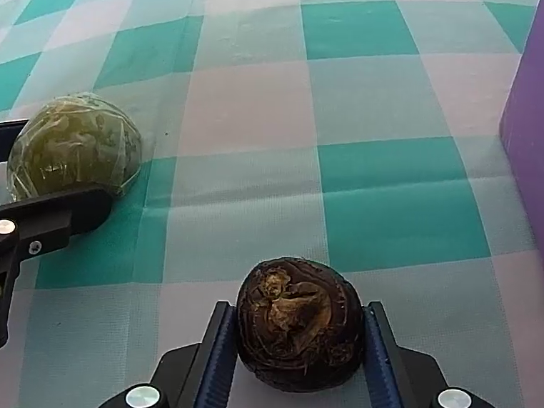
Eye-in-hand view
For an arm entering from the right edge of the camera's view, which of the green fruit located at 75,156 or the dark brown wrinkled fruit located at 300,324 is first in line?
A) the green fruit B) the dark brown wrinkled fruit
B)

Suppose another picture is butted against this photo's right edge. Is the green fruit located at 75,156 nearer that shared border than the opposite edge?
A) no B) yes
A)

